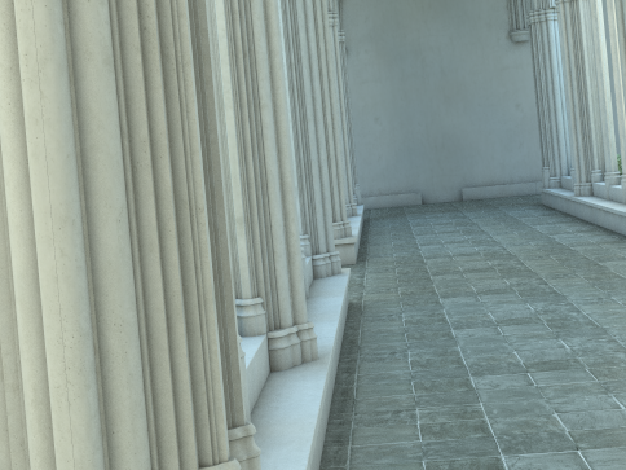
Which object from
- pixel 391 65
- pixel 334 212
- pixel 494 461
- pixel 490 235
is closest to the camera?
pixel 494 461

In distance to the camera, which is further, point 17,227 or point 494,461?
point 494,461

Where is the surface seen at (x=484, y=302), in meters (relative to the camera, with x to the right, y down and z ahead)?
(1.67, 0.65, 11.34)

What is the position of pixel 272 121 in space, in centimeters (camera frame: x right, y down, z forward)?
(-25, -69, 695)

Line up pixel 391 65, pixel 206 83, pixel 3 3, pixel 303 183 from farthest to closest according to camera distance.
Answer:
pixel 391 65, pixel 303 183, pixel 206 83, pixel 3 3

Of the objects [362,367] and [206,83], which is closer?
[206,83]

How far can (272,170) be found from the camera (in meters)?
6.94

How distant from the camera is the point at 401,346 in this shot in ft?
30.7

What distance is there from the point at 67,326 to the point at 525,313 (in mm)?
7881

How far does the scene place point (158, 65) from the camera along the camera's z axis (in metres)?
3.12

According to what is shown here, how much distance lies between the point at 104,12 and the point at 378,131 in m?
25.9

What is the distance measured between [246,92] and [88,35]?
384 cm

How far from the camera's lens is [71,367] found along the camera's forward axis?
2974 mm

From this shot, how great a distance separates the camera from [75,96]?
300 centimetres

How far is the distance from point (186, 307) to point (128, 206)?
1.10 feet

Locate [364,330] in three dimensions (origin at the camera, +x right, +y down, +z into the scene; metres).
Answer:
(0.45, 0.84, 10.28)

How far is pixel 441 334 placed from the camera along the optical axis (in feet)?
31.9

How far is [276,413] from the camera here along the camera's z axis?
579cm

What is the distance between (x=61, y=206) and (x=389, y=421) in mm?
4290

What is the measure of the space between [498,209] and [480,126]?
15.4ft

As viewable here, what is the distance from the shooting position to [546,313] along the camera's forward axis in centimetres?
1031

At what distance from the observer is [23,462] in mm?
3197

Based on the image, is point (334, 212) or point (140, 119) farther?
point (334, 212)
